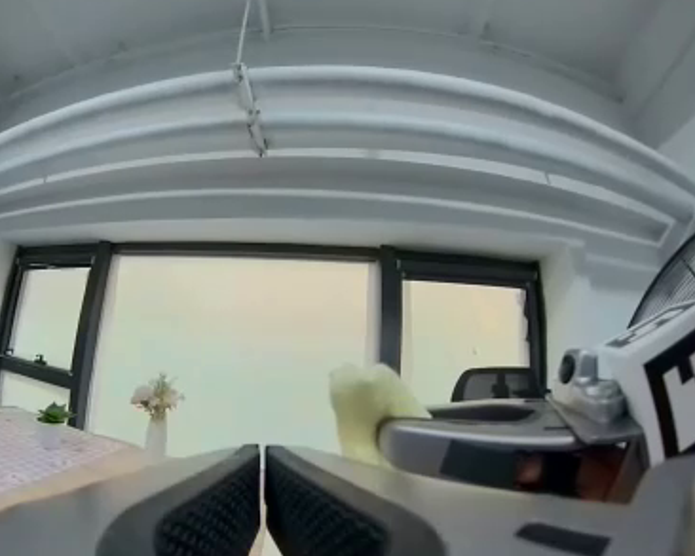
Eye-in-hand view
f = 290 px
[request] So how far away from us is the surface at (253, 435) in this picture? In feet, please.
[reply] about 4.1 ft
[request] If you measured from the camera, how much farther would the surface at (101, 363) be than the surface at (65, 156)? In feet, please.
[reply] about 1.1 ft
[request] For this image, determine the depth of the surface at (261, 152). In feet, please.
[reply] about 3.8 ft
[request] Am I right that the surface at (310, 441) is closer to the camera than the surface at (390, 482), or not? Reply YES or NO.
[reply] NO
